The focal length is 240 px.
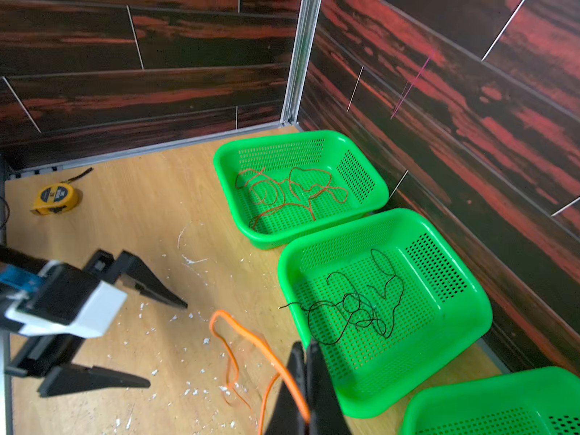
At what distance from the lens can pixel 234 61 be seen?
660 mm

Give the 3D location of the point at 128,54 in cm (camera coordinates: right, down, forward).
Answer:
(-34.7, -33.0, 54.0)

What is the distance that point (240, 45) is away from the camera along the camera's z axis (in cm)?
63.8

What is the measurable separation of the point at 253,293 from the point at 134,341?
0.649ft

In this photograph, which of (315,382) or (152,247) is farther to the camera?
(152,247)

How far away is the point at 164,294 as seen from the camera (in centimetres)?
27.8

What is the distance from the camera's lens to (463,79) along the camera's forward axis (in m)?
0.397

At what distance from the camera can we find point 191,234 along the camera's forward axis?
529 millimetres

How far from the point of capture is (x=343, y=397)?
0.322 metres

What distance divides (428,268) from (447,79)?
360 mm

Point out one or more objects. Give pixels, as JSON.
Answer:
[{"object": "black cable", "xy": [353, 309]}, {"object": "orange cable", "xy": [249, 338]}]

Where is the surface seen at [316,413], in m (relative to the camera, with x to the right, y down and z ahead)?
(0.007, 0.048, 0.064)

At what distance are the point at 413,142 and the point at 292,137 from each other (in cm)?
28.8

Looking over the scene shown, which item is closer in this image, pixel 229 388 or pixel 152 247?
pixel 229 388

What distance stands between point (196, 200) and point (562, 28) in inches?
26.13

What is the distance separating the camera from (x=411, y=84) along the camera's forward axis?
47.5 cm

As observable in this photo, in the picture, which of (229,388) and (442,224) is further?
(442,224)

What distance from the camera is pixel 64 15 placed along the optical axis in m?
0.456
